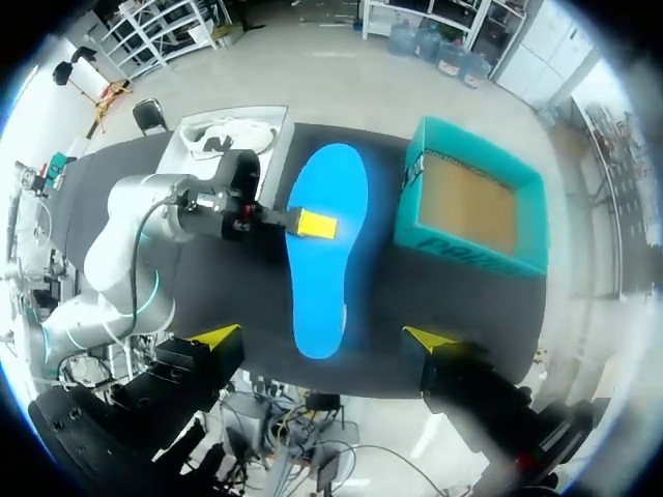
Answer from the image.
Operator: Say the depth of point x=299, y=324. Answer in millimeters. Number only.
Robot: 242
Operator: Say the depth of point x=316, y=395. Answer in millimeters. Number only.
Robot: 1046
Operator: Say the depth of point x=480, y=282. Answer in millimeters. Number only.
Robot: 477
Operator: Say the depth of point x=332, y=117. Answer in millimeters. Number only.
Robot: 1424
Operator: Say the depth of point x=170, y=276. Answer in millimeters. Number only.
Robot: 531
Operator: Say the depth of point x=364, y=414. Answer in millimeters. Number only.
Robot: 1056
